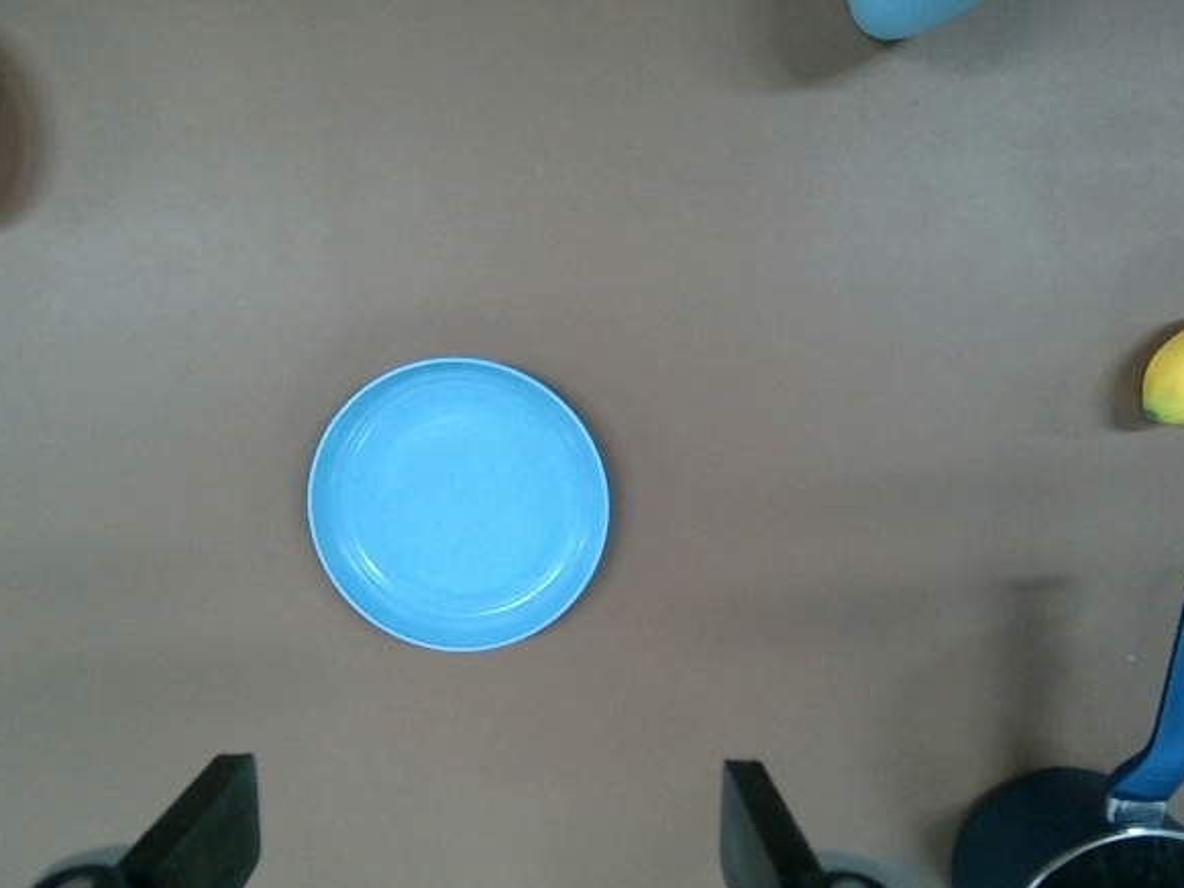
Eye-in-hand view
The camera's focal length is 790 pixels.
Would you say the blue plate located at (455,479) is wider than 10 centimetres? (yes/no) yes
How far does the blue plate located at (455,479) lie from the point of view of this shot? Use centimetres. 53.9 centimetres
